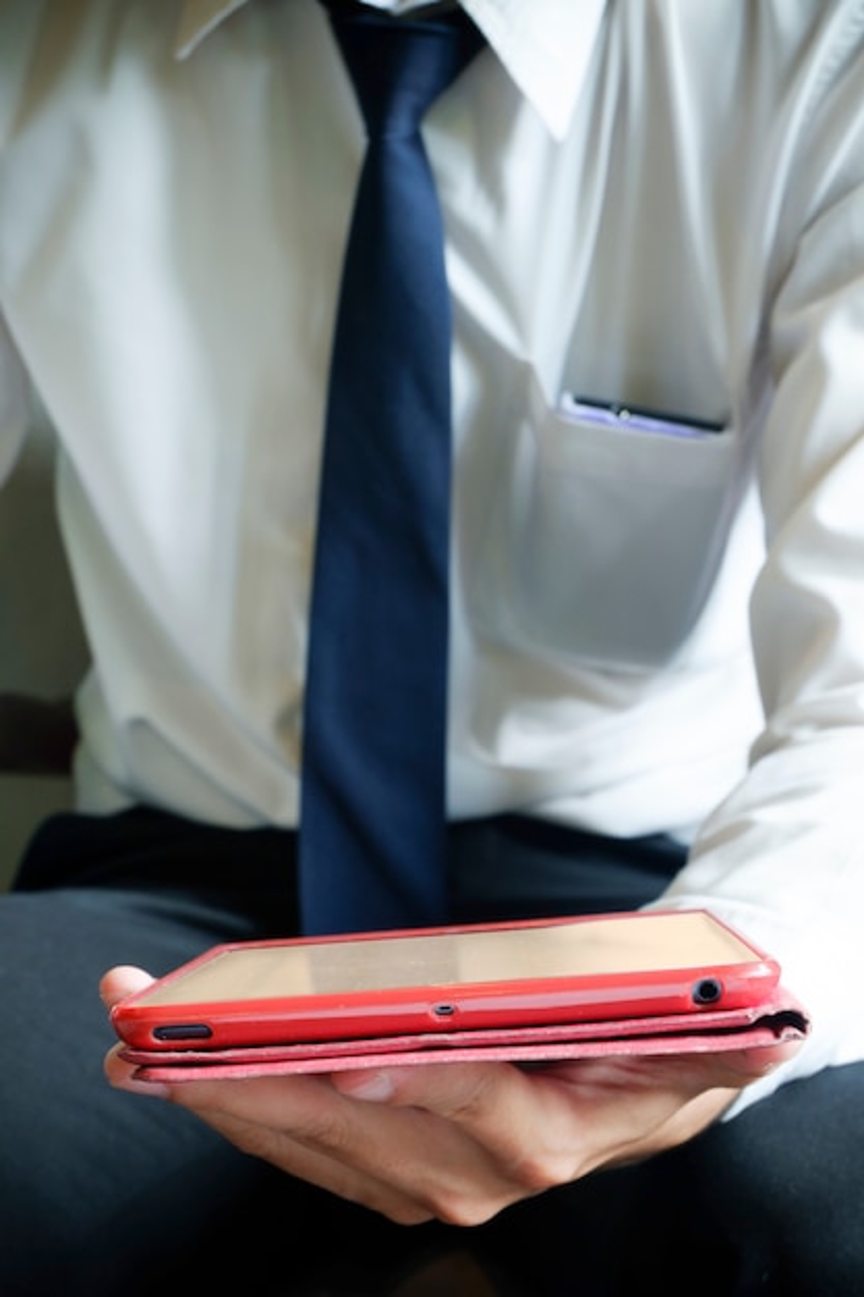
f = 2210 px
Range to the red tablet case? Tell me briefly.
Estimated at 0.66 meters.
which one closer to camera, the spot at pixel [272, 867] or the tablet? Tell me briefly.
Looks like the tablet.
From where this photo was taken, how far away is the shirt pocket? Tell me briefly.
Maybe 1.03 meters.
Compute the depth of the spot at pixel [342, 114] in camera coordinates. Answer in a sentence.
It's about 0.97 meters away.
